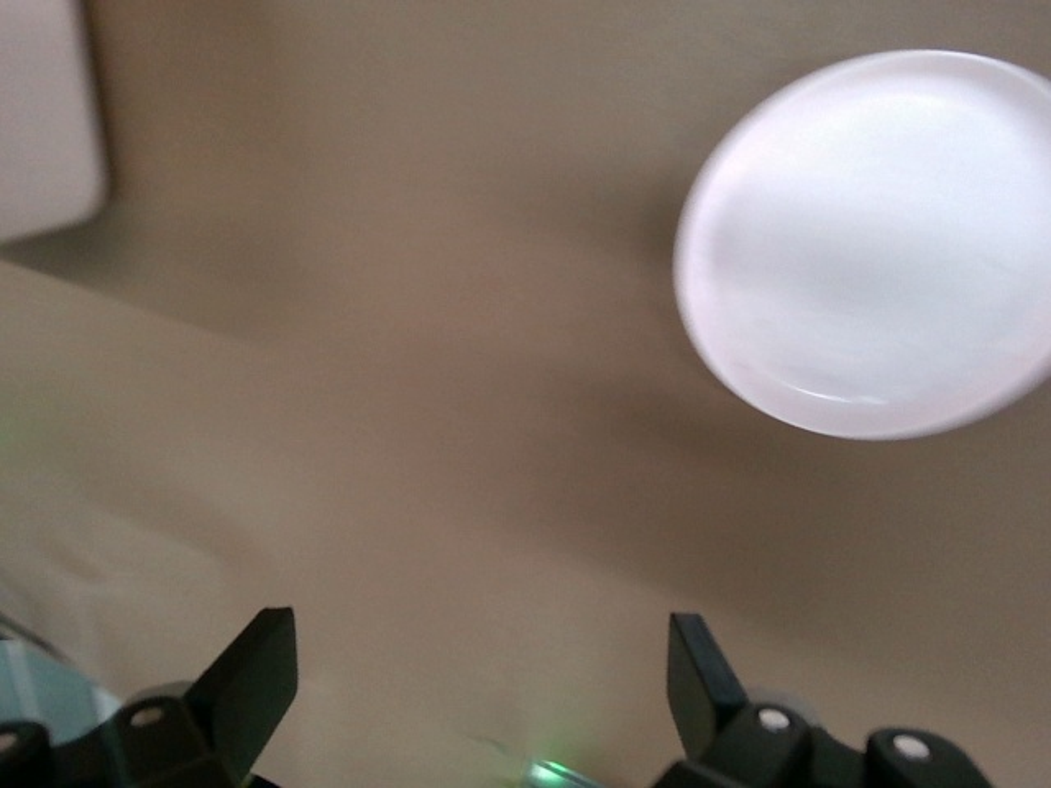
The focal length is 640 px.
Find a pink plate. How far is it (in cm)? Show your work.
Position in the image: (869, 247)
Opposite edges: (862, 58), (862, 439)
Span in pixels = 439 - 58 = 381 px
Actual span ~ 18.7 cm
Distance from the camera = focal length * actual span / span in pixels = 640 * 18.7 / 381 = 31.4 cm
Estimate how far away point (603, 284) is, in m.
0.37
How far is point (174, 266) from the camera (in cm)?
48.0
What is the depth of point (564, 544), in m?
0.45
